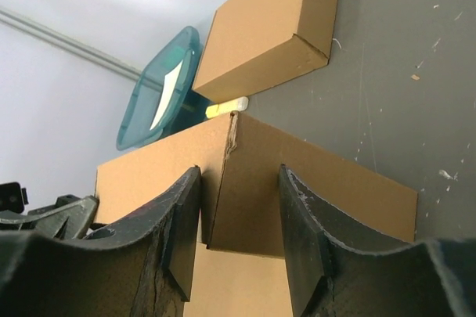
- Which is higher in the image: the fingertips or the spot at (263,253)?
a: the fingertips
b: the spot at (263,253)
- a
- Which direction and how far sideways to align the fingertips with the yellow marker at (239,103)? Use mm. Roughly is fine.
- 14 mm left.
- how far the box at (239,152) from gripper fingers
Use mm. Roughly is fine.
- 12 mm.
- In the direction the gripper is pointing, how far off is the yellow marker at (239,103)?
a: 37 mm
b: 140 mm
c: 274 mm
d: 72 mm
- c
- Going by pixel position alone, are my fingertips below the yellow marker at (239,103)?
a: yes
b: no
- a
